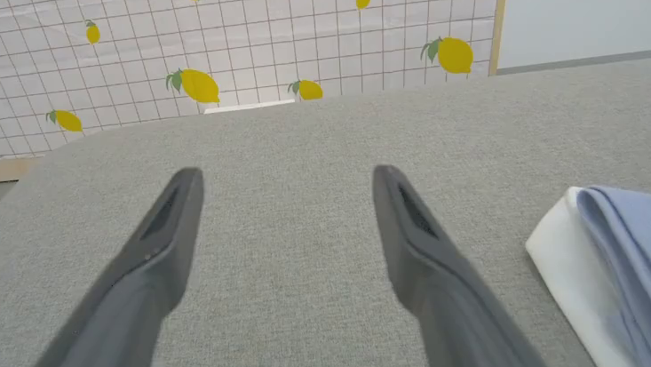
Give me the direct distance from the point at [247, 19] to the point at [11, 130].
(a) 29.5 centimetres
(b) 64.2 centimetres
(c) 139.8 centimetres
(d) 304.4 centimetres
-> (b) 64.2 centimetres
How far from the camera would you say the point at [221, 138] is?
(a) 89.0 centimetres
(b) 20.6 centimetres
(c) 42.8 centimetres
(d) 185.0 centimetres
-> (c) 42.8 centimetres
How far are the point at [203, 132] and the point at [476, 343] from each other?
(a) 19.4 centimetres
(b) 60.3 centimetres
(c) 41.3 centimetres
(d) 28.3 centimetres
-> (c) 41.3 centimetres
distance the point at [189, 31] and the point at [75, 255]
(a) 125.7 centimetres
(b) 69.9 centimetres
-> (b) 69.9 centimetres
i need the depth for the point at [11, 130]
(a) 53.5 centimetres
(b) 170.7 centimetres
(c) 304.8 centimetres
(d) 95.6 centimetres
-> (d) 95.6 centimetres
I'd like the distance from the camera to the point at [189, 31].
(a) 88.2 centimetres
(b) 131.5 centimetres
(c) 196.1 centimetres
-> (a) 88.2 centimetres
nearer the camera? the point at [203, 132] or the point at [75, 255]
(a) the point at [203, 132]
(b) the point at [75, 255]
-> (b) the point at [75, 255]
